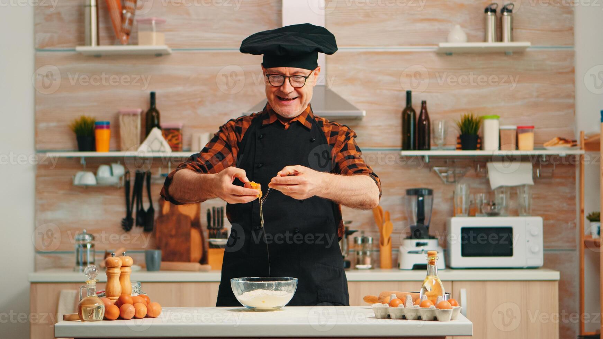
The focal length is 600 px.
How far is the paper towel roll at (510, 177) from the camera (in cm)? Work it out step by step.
Edges: (487, 176), (532, 171)
True size: about 27.7 cm
Apparent size = sqrt((532 - 487)^2 + (176 - 171)^2) = 45 px
Distance = focal length * true size / apparent size = 600 * 27.7 / 45 = 369.3 cm
